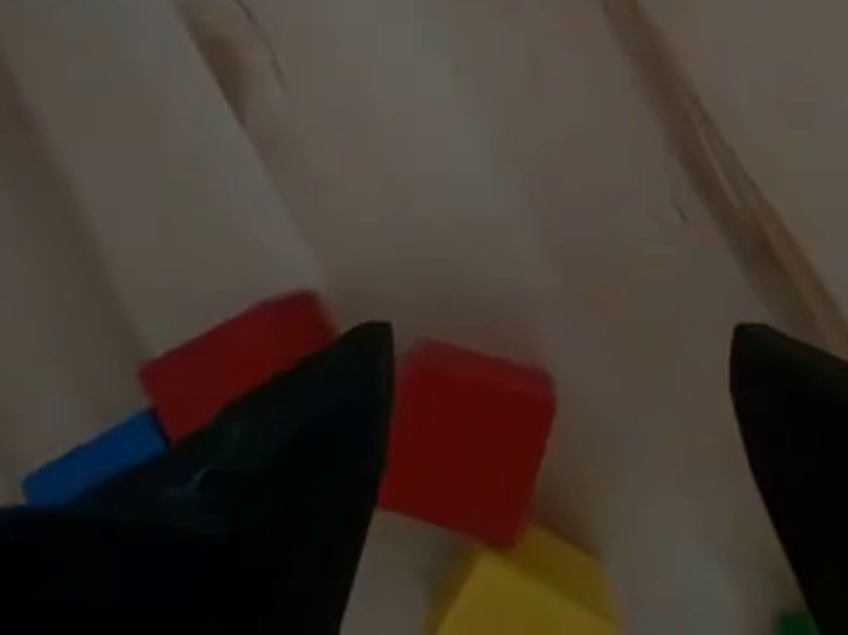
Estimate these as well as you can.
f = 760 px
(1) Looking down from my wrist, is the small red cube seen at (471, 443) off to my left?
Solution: Yep.
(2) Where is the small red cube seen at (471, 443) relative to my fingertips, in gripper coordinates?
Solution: Left: 1.5 cm, down: 3.3 cm and forward: 2.2 cm.
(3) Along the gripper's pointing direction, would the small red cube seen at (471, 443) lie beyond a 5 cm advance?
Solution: Nope.
